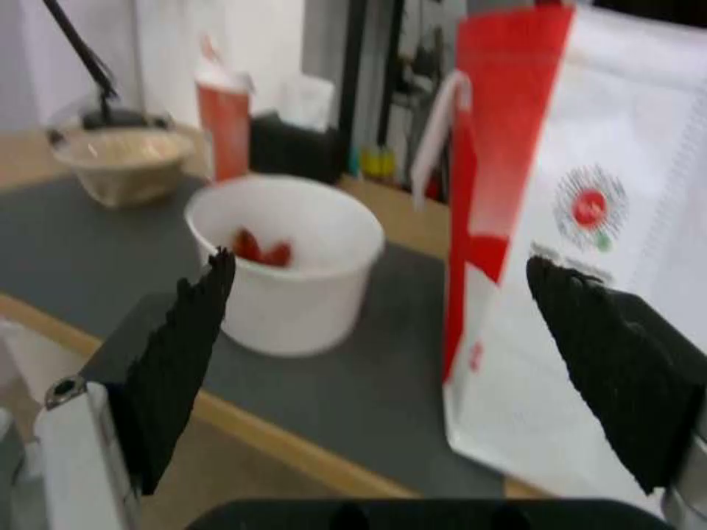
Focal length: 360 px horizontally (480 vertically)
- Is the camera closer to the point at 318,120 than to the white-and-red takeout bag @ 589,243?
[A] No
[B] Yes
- [A]
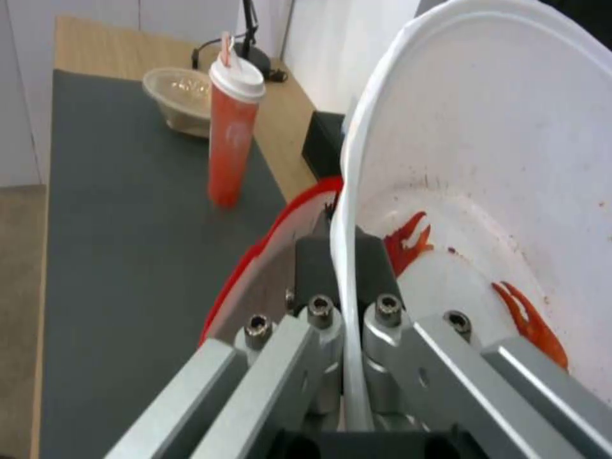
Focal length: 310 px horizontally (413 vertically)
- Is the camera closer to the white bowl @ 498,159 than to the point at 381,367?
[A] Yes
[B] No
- [B]
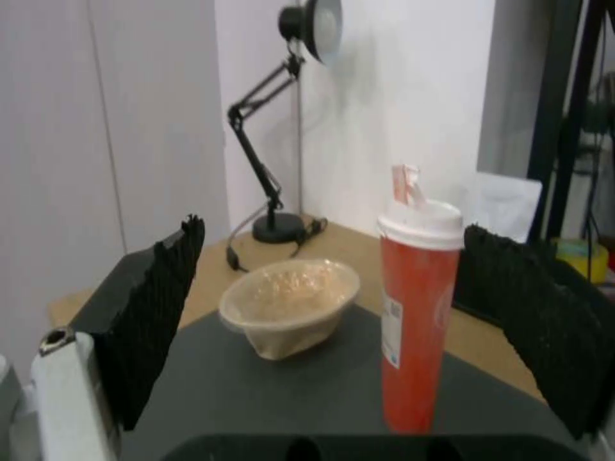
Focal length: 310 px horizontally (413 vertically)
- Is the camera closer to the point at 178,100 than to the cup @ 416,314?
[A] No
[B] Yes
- [A]
